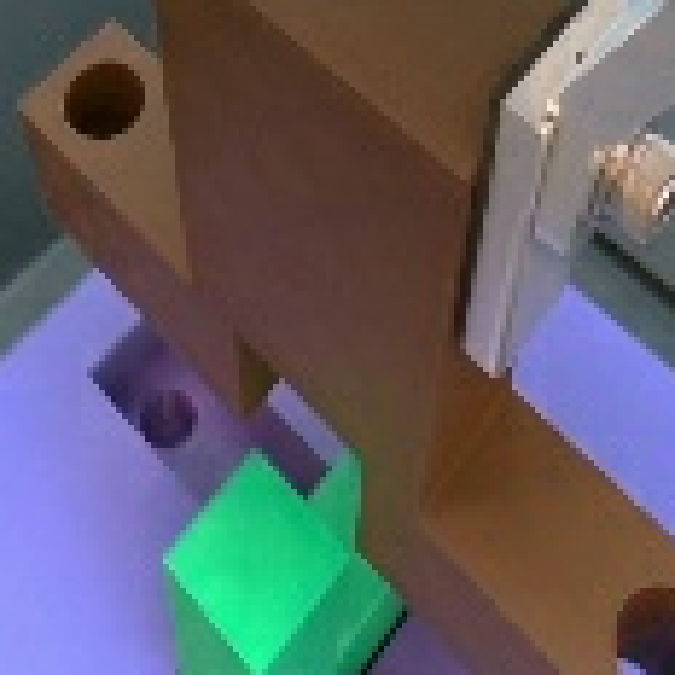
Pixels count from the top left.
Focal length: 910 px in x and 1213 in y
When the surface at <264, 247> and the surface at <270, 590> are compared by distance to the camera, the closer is the surface at <264, 247>.
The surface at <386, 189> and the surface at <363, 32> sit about 1.6 centimeters from each other.
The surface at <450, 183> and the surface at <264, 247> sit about 5.2 centimeters from each other.
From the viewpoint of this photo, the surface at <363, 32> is 12.1 centimeters away.
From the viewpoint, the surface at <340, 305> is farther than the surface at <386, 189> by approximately 2.6 centimeters.
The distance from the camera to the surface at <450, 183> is 11.2 centimeters.
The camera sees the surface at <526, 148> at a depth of 10.5 centimeters.
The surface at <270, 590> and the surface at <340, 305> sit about 6.9 centimeters from each other.
